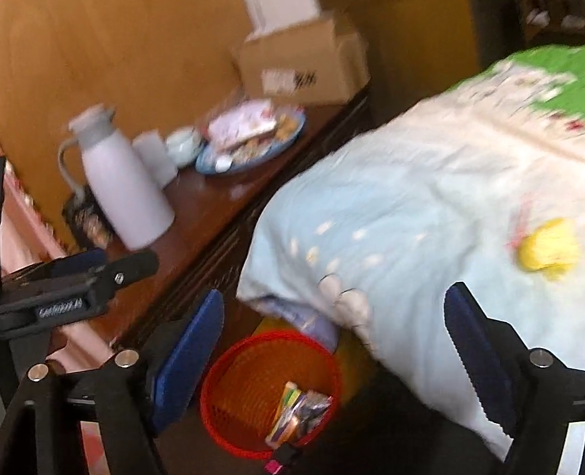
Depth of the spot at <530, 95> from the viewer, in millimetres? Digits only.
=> 415
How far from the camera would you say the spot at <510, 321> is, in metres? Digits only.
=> 0.208
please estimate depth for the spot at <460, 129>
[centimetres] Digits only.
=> 41.3
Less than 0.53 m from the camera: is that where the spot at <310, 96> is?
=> No.
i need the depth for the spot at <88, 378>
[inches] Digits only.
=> 3.0
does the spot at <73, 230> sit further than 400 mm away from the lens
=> Yes.
